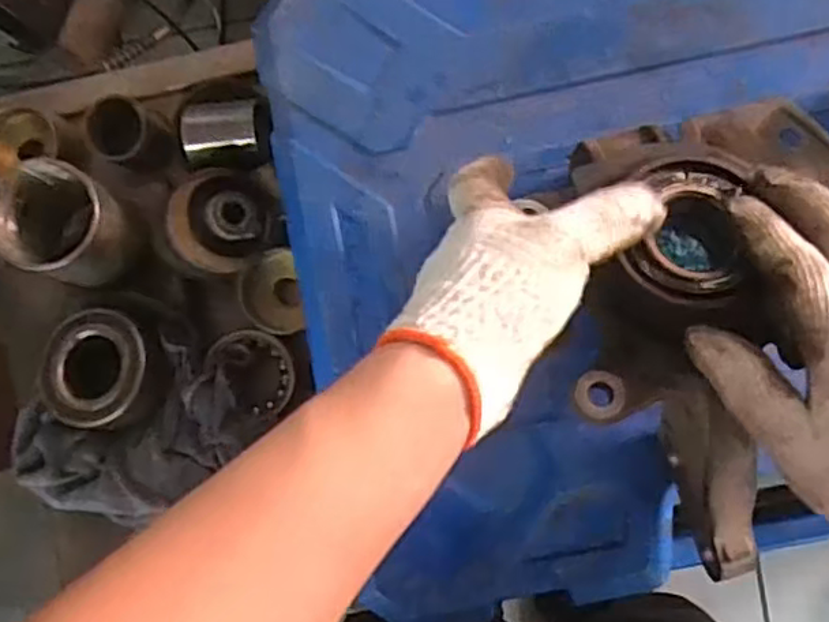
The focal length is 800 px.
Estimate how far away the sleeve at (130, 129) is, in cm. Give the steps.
Opposite edges: (86, 133), (174, 134)
Physical size: about 6.5 cm
Apparent size = sqrt((174 - 86)^2 + (134 - 133)^2) = 88 px
Depth = focal length * physical size / apparent size = 800 * 6.5 / 88 = 59.1 cm
